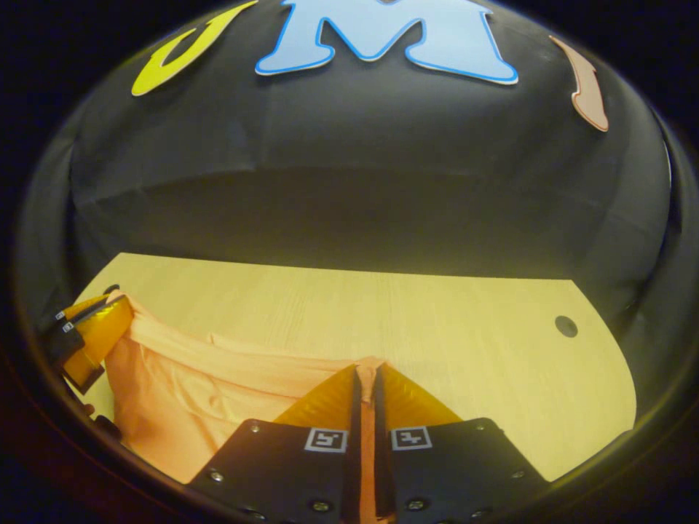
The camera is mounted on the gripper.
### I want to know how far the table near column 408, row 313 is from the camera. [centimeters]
29.1

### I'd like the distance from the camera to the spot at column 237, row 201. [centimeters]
30.3

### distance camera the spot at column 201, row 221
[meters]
0.325

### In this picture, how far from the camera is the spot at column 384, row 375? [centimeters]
11.5

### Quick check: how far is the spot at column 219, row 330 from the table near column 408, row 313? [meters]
0.249

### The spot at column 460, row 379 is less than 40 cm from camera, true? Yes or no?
yes

